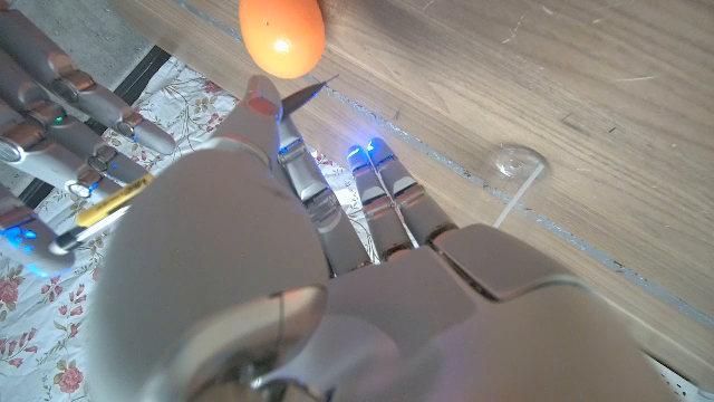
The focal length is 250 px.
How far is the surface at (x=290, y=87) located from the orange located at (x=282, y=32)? The Euclidean distance from the surface at (x=290, y=87) to the orange located at (x=282, y=32) measures 22.2 cm.
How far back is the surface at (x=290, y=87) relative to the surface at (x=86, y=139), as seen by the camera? Taking the surface at (x=86, y=139) as the reference, the surface at (x=290, y=87) is farther away by 26.3 cm.
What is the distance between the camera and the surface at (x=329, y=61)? The distance from the camera to the surface at (x=329, y=61) is 29.5 cm.
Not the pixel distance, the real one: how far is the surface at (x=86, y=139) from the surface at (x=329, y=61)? A straight line from the surface at (x=86, y=139) to the surface at (x=329, y=61) would be 23.0 cm long.
